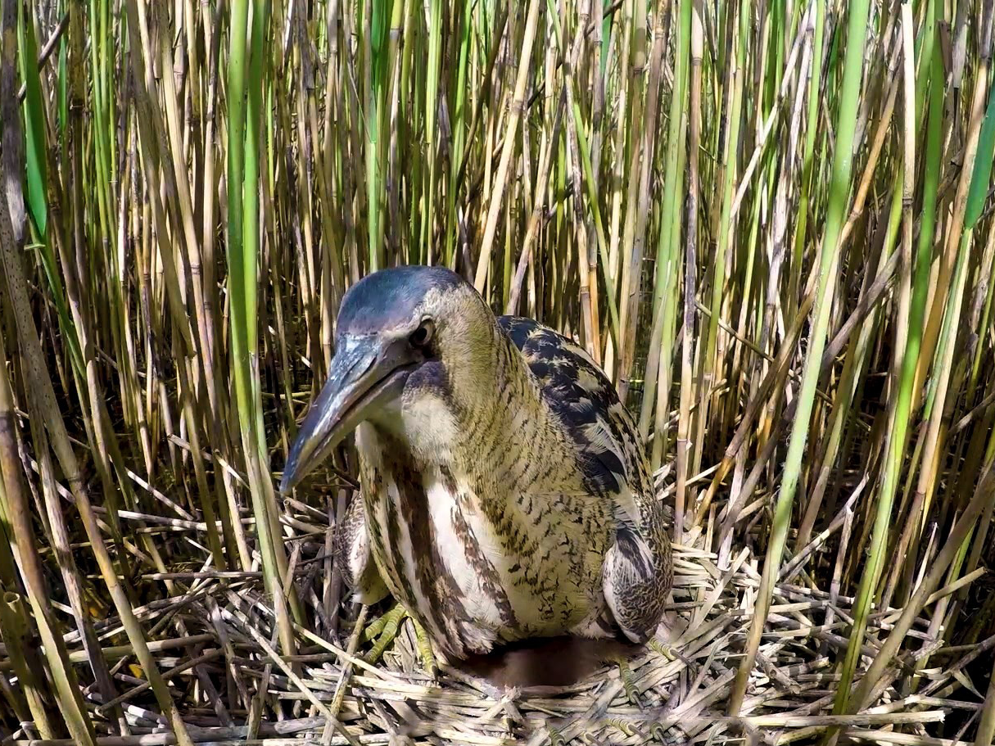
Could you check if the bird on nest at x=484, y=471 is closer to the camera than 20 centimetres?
no
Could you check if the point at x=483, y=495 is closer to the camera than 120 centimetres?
yes
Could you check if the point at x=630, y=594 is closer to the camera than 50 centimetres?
no
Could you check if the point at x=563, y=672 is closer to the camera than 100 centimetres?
yes
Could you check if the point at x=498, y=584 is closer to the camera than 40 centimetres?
no
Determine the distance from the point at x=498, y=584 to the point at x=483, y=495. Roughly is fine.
5 centimetres
